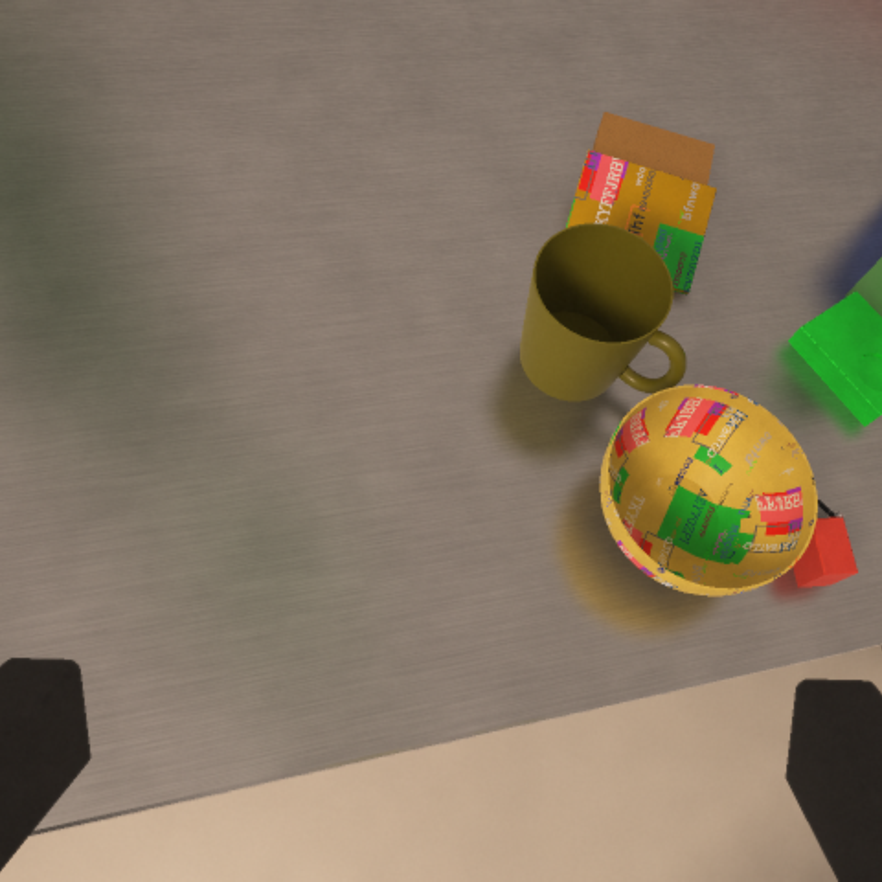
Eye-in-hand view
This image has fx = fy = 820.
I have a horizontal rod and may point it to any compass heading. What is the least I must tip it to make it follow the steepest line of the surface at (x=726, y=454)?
about 52 deg
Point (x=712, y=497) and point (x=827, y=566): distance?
about 3.2 inches
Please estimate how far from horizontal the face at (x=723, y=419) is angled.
about 72 deg
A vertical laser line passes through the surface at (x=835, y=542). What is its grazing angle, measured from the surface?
about 90 deg
